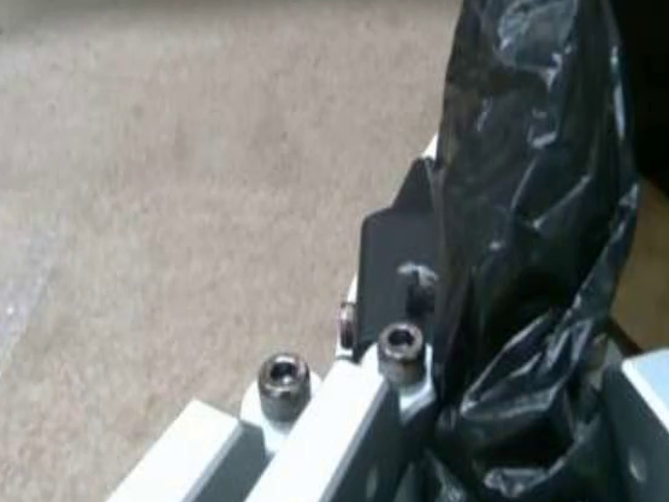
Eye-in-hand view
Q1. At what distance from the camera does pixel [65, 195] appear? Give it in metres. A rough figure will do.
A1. 0.59 metres.

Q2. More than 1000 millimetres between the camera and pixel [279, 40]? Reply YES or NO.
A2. NO.

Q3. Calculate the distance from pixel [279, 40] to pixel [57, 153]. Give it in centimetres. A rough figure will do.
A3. 26 centimetres.

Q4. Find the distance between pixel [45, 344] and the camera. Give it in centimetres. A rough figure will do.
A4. 50 centimetres.

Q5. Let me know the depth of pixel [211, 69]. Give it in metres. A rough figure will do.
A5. 0.67 metres.

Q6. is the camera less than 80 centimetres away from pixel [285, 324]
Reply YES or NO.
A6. YES.

